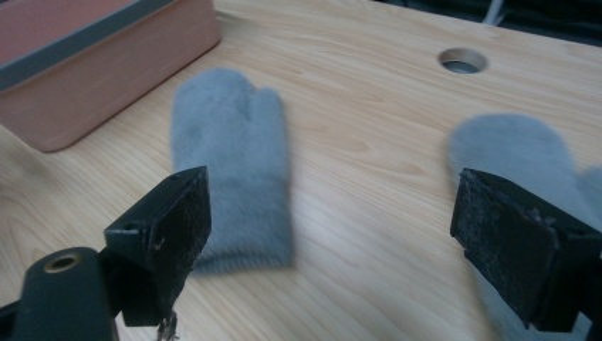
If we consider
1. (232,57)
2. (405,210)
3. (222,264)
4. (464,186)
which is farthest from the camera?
(232,57)

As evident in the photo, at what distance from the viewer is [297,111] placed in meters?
0.304

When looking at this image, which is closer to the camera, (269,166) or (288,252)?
(288,252)

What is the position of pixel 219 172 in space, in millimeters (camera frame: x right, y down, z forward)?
(-59, 2, 225)

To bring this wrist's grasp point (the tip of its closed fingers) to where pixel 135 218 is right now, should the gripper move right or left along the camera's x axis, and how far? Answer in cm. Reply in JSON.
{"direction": "left", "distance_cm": 4.4}

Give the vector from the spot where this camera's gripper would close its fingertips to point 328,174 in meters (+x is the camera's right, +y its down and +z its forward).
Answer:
(0.014, -0.003, 0.140)

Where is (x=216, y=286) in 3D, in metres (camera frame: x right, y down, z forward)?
(-0.056, 0.077, 0.204)

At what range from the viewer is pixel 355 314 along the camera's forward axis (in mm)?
186

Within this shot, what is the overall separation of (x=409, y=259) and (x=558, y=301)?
0.144 metres

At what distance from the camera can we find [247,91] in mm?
295

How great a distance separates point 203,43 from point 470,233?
37.7 cm

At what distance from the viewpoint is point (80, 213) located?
9.89 inches

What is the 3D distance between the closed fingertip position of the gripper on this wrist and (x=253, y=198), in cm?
11.3

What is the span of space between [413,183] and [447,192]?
25 mm

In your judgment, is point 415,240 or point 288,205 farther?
point 288,205

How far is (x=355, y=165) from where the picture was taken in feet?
0.839

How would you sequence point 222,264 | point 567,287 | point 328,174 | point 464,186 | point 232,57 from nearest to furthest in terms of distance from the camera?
1. point 567,287
2. point 464,186
3. point 222,264
4. point 328,174
5. point 232,57

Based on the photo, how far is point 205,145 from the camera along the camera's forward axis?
24.9cm

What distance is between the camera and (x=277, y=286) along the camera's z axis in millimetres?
200

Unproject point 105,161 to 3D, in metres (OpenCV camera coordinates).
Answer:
(-0.181, -0.008, 0.286)

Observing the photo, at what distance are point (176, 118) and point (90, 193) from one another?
0.097 meters

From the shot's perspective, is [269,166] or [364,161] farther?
[364,161]

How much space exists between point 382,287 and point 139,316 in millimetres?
159

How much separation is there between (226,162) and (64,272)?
6.94 inches

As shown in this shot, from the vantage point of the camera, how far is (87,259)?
5.9 cm

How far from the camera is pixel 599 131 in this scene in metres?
0.254

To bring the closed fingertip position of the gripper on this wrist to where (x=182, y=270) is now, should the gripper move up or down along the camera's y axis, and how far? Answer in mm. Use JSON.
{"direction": "down", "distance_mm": 19}
